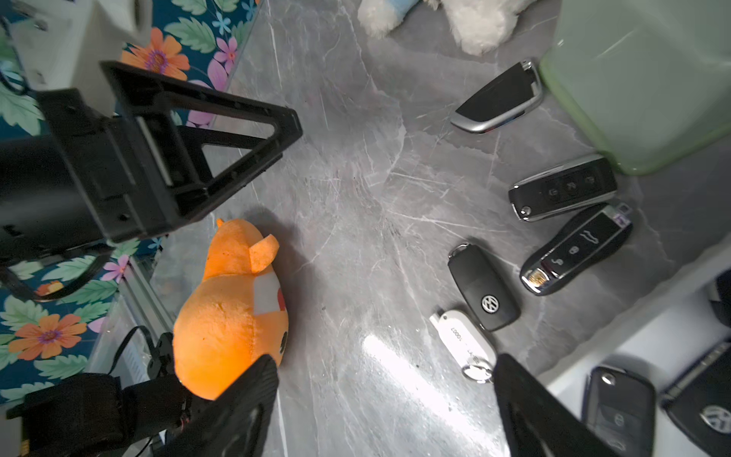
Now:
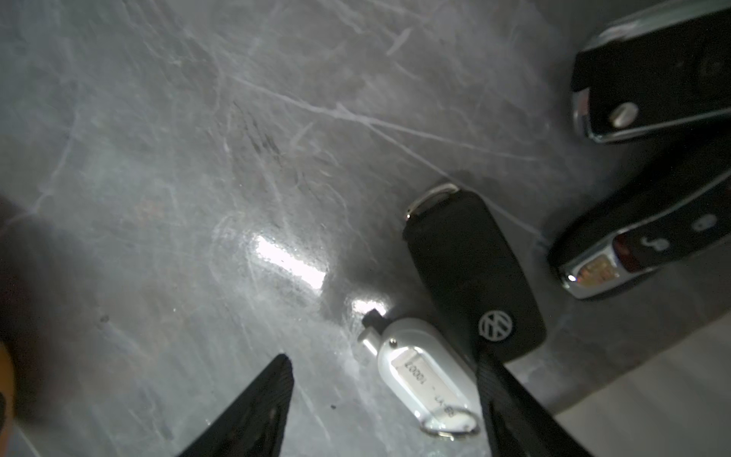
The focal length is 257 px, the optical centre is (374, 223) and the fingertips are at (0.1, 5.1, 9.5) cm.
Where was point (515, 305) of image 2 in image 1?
[498, 293]
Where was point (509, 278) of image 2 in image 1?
[494, 280]
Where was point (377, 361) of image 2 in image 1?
[437, 328]
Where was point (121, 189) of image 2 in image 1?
[342, 251]
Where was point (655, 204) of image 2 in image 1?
[553, 244]
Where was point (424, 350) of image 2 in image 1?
[460, 321]
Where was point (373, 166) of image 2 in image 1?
[436, 238]
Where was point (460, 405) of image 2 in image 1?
[482, 357]
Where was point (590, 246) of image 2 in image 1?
[531, 266]
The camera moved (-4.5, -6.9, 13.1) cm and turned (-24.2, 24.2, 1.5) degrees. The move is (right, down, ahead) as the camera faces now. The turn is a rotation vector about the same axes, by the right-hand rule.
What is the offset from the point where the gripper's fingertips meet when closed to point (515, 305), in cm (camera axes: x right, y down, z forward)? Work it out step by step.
Match in image 1: (498, 293)
Lens distortion: small
With the camera's turn undone = (498, 293) rotated by (24.2, -24.2, -1.5) degrees = (379, 178)
Shift in x = 379 - 515 = -136 px
Pixels from centre = 379 - 374 = 5 px
Depth = (focal length * move right - pixels from centre * move ahead) / shift = (257 * (-4.5) - 5 * 13.1) / (-136) = (-1156.5 - 65.5) / (-136) = -1222 / (-136) = 9.0 cm
Right of the camera ≈ 4.9 cm
Down from the camera ≈ 2.7 cm
From the fingertips = (right, down, depth) - fingertips = (4.9, 2.7, 9.0) - (0.1, 5.1, 9.5) = (4.8, -2.4, -0.5) cm
Between the fingers? no
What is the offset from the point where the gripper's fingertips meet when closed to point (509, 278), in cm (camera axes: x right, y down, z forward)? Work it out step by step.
Match in image 1: (494, 280)
Lens distortion: small
With the camera's turn undone = (494, 280) rotated by (24.2, -24.2, -1.5) degrees = (376, 166)
Shift in x = 376 - 509 = -133 px
Pixels from centre = 376 - 374 = 2 px
Depth = (focal length * move right - pixels from centre * move ahead) / shift = (257 * (-4.5) - 2 * 13.1) / (-133) = (-1156.5 - 26.2) / (-133) = -1182.7 / (-133) = 8.9 cm
Right of the camera = (x - centre x) * depth / focal length = (509 - 374) * 8.9 / 257 = 4.7 cm
Down from the camera = (y - centre y) * depth / focal length = (278 - 223) * 8.9 / 257 = 1.9 cm
From the fingertips = (right, down, depth) - fingertips = (4.7, 1.9, 8.9) - (0.1, 5.1, 9.5) = (4.6, -3.2, -0.6) cm
Between the fingers? no
